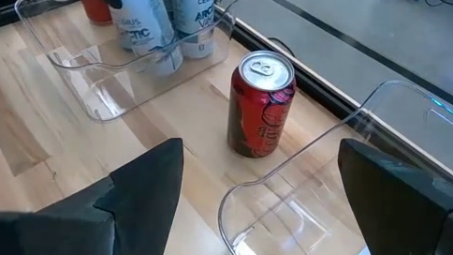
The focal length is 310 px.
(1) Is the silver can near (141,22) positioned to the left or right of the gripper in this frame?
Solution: Compared with the jaws, the silver can near (141,22) is off to the left.
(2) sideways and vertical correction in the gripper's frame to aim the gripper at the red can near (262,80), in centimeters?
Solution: In the gripper frame, pointing the fingers straight at the red can near (262,80) calls for a shift of 1.7 cm to the right and 2.9 cm down.
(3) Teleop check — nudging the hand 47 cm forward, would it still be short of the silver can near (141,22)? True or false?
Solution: false
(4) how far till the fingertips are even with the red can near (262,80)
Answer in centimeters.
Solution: The approach-axis offset between the TCP and the red can near (262,80) is 18.2 cm.
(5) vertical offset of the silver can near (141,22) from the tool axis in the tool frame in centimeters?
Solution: In the tool frame, the up-or-down offset from the tool line to the silver can near (141,22) is 1.7 cm up.
